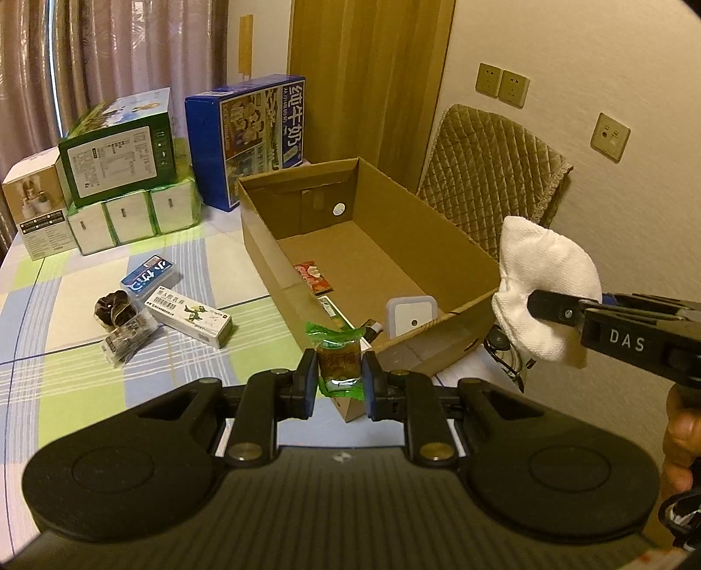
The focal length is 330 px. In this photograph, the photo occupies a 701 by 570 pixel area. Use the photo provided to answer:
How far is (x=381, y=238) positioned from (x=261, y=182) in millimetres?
223

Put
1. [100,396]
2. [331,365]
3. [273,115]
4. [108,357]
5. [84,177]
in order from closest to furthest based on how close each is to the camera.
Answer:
[331,365], [100,396], [108,357], [84,177], [273,115]

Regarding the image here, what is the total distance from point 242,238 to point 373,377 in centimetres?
49.9

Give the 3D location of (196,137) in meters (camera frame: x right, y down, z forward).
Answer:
(-0.269, -0.263, 0.526)

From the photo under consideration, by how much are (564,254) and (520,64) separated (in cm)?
77.6

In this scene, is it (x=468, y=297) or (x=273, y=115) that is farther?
(x=273, y=115)

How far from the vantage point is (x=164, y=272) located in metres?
0.437

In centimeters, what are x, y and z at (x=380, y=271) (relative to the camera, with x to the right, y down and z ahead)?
(6.3, -1.2, 52.8)

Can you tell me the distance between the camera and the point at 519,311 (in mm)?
202

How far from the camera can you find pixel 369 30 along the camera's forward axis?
67.1 cm

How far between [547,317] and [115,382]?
1.510 feet

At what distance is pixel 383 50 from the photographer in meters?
0.731

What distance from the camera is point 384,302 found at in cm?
47.8

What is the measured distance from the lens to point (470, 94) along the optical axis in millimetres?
811

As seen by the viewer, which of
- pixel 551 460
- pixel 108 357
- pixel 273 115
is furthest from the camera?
pixel 273 115

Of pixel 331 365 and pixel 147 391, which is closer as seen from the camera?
pixel 331 365

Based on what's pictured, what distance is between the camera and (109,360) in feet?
1.123

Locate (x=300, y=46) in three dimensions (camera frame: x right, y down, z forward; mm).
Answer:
(-99, -553, 634)

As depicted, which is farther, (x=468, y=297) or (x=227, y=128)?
(x=227, y=128)

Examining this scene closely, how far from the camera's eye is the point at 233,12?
94.7 centimetres

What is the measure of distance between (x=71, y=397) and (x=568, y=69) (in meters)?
1.126

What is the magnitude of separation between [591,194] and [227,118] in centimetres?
80.8

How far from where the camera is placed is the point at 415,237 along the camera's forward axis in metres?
0.477
